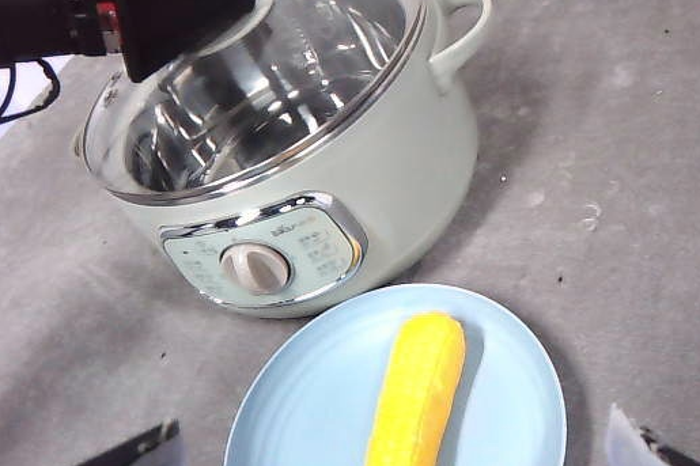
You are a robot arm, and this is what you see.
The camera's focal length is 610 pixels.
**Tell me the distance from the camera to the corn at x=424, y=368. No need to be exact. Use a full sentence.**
The camera sees the corn at x=424, y=368 at a depth of 34 cm.

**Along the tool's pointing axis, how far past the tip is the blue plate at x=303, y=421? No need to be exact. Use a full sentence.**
Along where the gripper points, the separation between its tips and the blue plate at x=303, y=421 is 22 cm.

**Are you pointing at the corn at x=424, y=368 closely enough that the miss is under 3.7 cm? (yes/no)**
no

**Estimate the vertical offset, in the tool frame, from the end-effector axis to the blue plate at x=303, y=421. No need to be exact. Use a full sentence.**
The up/down move of the end effector in its own frame that lines it up with the blue plate at x=303, y=421 is 13 cm down.

